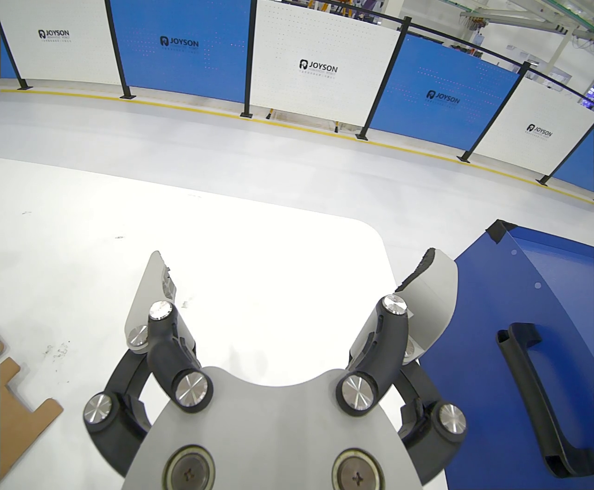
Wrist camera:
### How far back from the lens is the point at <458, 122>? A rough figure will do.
It's 2.33 m away.

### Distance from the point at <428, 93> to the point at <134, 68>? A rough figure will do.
The distance is about 3.13 m.

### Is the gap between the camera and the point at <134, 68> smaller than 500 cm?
Yes

